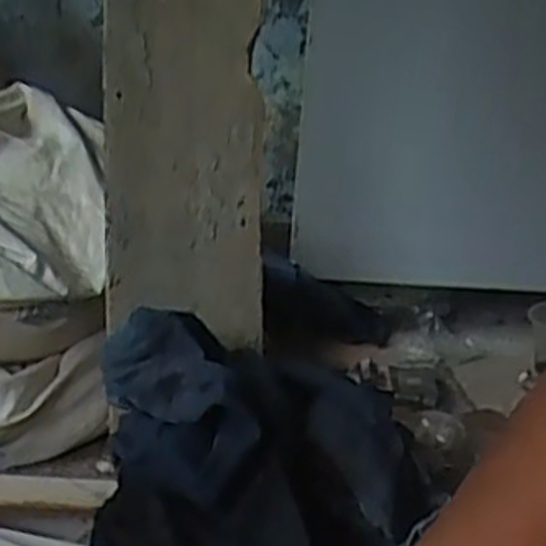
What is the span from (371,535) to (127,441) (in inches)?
9.93

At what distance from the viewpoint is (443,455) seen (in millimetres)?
1024

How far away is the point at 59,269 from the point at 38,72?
1.085 feet

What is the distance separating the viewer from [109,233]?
36.39 inches

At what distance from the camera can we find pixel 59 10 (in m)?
1.134

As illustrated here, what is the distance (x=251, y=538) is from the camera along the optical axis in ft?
2.611

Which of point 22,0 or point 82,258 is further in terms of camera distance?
point 22,0

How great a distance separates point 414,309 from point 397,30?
1.851 feet

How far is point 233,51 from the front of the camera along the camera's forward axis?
35.02 inches

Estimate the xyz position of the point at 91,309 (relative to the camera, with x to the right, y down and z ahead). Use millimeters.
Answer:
(-187, 37, 964)

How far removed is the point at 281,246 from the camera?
1.377 metres

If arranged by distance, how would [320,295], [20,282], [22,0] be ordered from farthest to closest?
1. [320,295]
2. [22,0]
3. [20,282]

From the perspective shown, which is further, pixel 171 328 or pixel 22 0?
pixel 22 0

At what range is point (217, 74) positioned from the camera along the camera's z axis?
35.19 inches

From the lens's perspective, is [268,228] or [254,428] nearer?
[254,428]

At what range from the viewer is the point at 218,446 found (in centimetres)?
79.7

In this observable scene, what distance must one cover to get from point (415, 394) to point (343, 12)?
0.515 meters

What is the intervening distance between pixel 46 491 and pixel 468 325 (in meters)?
0.638

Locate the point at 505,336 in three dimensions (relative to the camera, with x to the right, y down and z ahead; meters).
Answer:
(0.306, 0.086, 1.272)

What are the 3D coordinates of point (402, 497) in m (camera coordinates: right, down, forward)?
(0.120, 0.209, 0.877)

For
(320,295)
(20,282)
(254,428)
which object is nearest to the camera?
(254,428)

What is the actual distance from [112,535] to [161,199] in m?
0.323

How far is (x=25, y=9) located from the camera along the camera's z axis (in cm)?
111.7
